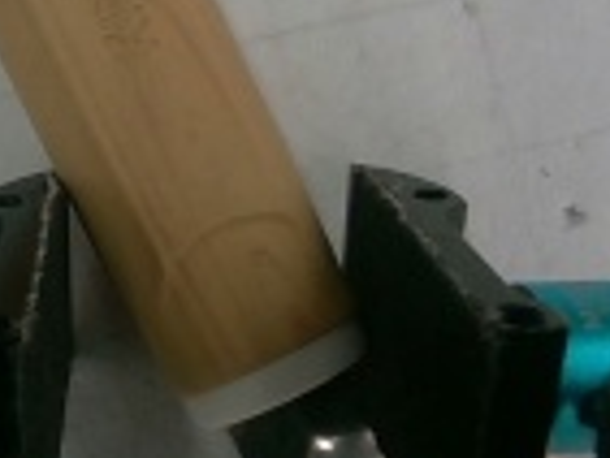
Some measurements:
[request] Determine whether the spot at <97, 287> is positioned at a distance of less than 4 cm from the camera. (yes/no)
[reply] no
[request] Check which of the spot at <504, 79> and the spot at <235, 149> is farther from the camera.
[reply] the spot at <504, 79>
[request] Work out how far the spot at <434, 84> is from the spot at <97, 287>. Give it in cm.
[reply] 4.5 cm
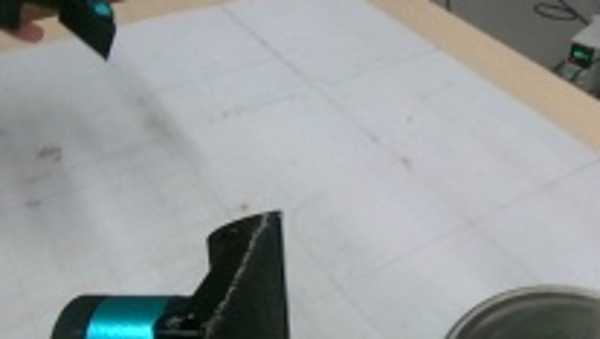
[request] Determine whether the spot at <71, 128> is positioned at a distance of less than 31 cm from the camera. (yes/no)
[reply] no
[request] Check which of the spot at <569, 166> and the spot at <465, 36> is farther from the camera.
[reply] the spot at <465, 36>
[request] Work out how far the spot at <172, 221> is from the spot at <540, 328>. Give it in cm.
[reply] 23.4 cm
